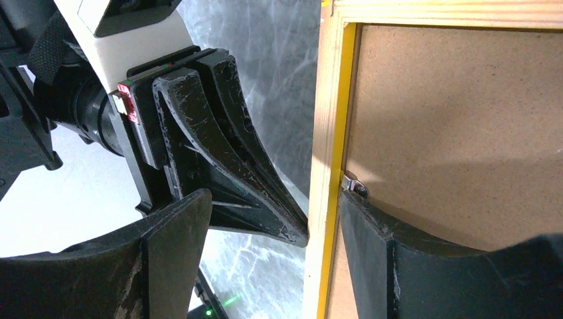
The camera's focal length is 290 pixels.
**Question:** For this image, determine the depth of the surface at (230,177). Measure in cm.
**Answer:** ~15.6 cm

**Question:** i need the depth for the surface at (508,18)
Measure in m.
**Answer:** ~0.077 m

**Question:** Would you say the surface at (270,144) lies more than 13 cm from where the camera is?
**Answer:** yes

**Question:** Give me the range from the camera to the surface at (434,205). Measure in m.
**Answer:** ~0.113 m

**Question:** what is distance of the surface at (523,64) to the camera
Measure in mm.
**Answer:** ~80 mm

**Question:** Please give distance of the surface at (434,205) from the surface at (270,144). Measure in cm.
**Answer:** ~13.6 cm

